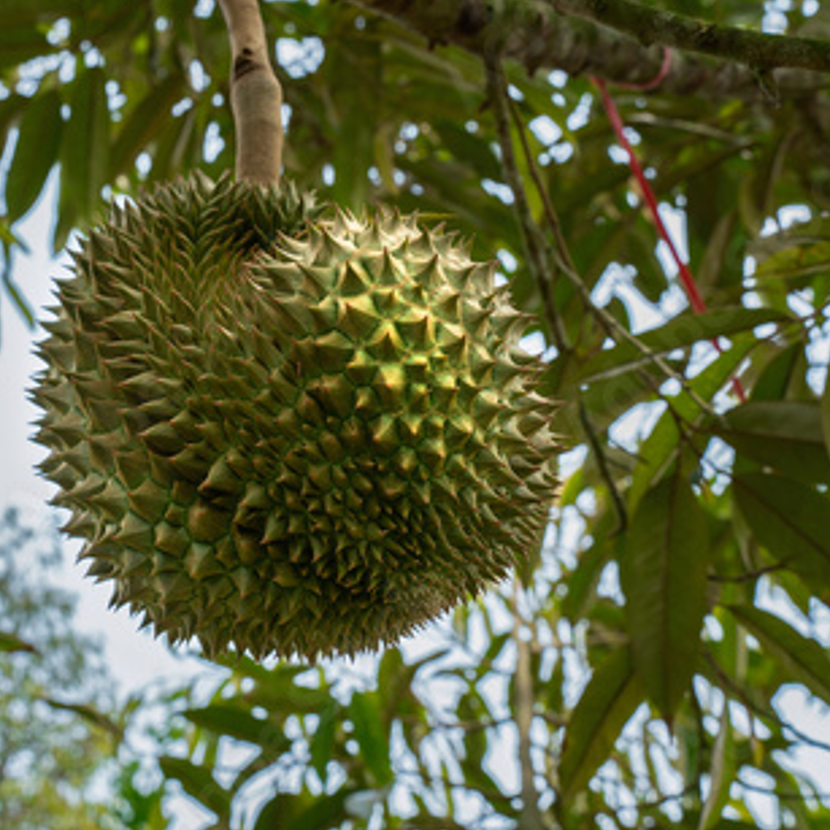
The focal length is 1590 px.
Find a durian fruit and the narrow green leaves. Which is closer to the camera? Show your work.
Durian fruit: at (287, 420), depth ≈ 64.4 cm
Narrow green leaves: at (666, 588), depth ≈ 77.6 cm
Compare the depths: 64.4 < 77.6
Answer: durian fruit
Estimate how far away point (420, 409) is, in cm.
64.3
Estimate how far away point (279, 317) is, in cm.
65.4
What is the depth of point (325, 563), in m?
0.654
